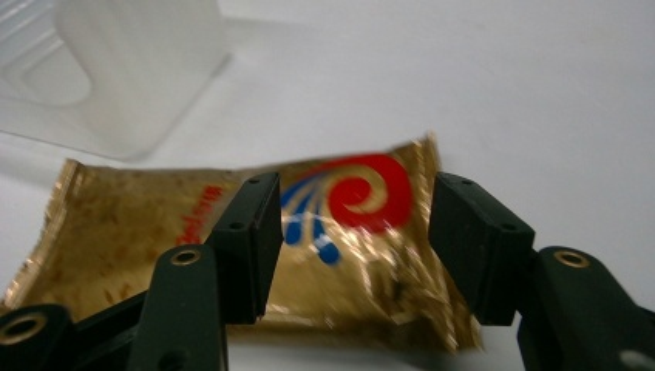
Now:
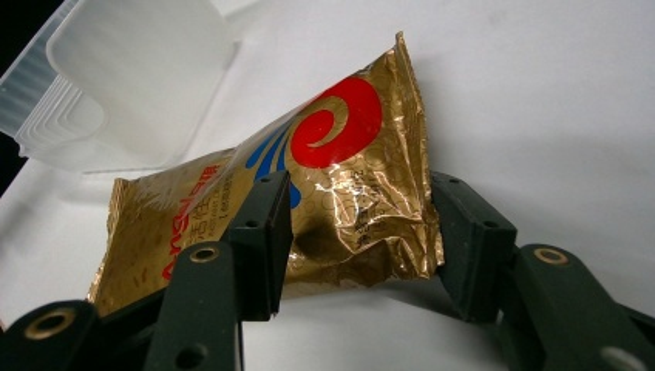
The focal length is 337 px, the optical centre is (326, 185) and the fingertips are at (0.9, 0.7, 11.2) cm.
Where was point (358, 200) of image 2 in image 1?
[393, 271]
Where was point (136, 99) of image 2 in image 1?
[123, 82]
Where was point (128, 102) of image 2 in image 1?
[117, 84]
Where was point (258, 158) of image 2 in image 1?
[288, 200]
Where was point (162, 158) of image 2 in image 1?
[126, 150]
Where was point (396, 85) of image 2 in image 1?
[423, 176]
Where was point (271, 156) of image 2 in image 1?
[303, 204]
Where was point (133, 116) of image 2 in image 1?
[115, 99]
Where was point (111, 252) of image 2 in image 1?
[57, 249]
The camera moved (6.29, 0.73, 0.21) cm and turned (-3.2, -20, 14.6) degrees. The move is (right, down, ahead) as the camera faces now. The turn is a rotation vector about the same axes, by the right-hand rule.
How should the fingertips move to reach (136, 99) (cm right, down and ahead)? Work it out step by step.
Same point in image 1: (123, 82)
Lens distortion: small
Corrected for the turn = (123, 82) rotated by (3.2, 20, -14.6) degrees = (239, 111)
Disparity in x = 239 - 136 = 103 px
Pixels from centre = 239 - 326 = -87 px
Depth = (focal length · move right - pixels from centre · move ahead) / disparity = (337 · 6.29 - (-87) · 0.21) / 103 = (2119.73 - (-18.27)) / 103 = 2138 / 103 = 20.8 cm
Right of the camera = (x - centre x) · depth / focal length = (136 - 326) · 20.8 / 337 = -11.7 cm
Down from the camera = (y - centre y) · depth / focal length = (99 - 185) · 20.8 / 337 = -5.3 cm
Offset = (right, down, depth) - fingertips = (-11.7, -5.3, 20.8) - (0.9, 0.7, 11.2) = (-12.6, -6.0, 9.6) cm
If I closed now, would that point be between the fingertips? no
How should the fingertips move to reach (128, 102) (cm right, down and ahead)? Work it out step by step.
Same point in image 1: (117, 84)
Lens distortion: small
Corrected for the turn = (117, 84) rotated by (3.2, 20, -14.6) degrees = (235, 115)
Disparity in x = 235 - 128 = 107 px
Pixels from centre = 235 - 326 = -91 px
Depth = (focal length · move right - pixels from centre · move ahead) / disparity = (337 · 6.29 - (-91) · 0.21) / 107 = (2119.73 - (-19.11)) / 107 = 2138.84 / 107 = 20.0 cm
Right of the camera ≈ -11.9 cm
Down from the camera ≈ -4.9 cm
Offset = (right, down, depth) - fingertips = (-11.9, -4.9, 20.0) - (0.9, 0.7, 11.2) = (-12.8, -5.6, 8.8) cm
If I closed now, would that point be between the fingertips? no
